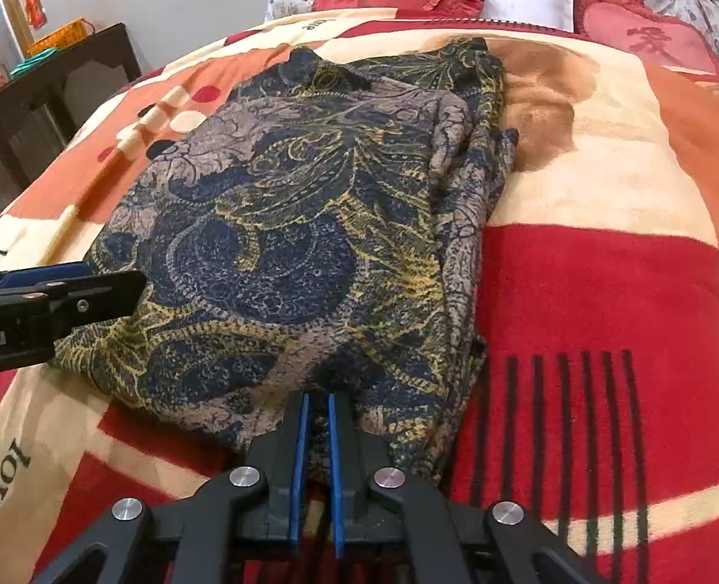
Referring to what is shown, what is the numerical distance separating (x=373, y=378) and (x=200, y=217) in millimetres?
110

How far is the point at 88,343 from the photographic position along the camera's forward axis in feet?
0.44

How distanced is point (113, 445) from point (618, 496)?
182 millimetres

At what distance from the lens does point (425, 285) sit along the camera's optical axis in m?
0.13

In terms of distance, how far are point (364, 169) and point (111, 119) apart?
0.41 m

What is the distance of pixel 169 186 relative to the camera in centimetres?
19.8

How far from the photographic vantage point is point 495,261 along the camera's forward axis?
5.84 inches

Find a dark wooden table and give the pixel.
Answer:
[35,77]

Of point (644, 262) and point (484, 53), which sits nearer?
point (644, 262)

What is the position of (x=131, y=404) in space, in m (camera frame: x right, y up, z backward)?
(-0.086, -0.043, -0.121)

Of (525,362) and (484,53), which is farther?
(484,53)

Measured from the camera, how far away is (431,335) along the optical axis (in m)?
0.12

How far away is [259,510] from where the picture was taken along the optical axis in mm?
71

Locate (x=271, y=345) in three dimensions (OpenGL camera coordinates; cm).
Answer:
(-2.8, -1.7, -11.9)

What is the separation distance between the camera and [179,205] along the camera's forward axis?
0.18 m

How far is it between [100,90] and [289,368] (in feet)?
7.17

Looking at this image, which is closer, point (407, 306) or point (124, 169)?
point (407, 306)

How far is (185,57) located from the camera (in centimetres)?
48.0
